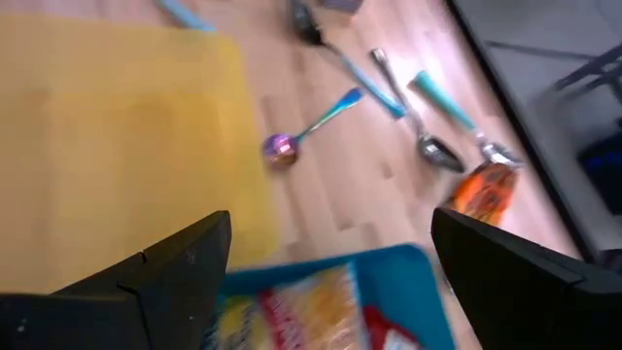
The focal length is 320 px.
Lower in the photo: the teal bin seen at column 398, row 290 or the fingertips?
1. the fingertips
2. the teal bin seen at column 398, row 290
2
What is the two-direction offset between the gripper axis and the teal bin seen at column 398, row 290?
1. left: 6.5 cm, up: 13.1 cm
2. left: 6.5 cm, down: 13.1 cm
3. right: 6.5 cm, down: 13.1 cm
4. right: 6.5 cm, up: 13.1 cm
3
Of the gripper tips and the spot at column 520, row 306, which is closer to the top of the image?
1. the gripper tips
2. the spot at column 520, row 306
1
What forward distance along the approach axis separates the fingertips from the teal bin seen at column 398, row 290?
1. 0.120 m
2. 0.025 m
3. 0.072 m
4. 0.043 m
1
